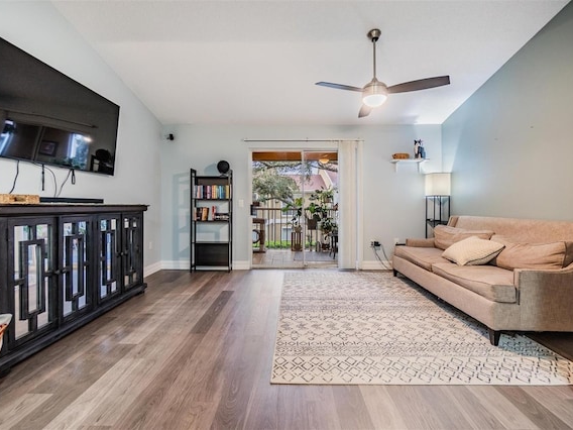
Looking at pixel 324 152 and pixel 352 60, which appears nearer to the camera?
pixel 352 60

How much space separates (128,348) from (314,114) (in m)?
3.91

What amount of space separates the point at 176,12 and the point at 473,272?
369 cm

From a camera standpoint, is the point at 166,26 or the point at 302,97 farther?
the point at 302,97

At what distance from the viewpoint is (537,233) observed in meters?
2.60

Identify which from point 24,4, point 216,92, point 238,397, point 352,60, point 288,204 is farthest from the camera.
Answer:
point 288,204

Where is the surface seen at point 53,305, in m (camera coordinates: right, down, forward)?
(-1.73, 0.67, 2.11)

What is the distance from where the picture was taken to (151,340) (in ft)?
7.07

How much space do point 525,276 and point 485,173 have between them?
2.15 m

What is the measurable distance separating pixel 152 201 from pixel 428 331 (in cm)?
427

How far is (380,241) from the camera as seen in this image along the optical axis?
482 centimetres

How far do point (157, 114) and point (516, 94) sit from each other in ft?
16.3

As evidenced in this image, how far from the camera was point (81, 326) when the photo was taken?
2.37 m

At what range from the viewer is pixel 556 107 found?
2569mm

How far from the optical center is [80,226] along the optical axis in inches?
94.7

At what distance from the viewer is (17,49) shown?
2.16 metres

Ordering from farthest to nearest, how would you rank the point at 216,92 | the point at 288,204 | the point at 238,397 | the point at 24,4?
the point at 288,204, the point at 216,92, the point at 24,4, the point at 238,397

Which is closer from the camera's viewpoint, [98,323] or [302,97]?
[98,323]

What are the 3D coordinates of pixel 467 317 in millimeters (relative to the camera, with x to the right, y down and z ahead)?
(1706, 962, 2565)

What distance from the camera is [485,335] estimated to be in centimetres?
219

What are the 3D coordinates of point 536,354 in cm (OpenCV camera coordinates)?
(175, 98, 190)

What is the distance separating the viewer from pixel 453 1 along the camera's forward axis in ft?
8.23

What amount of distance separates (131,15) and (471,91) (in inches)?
168
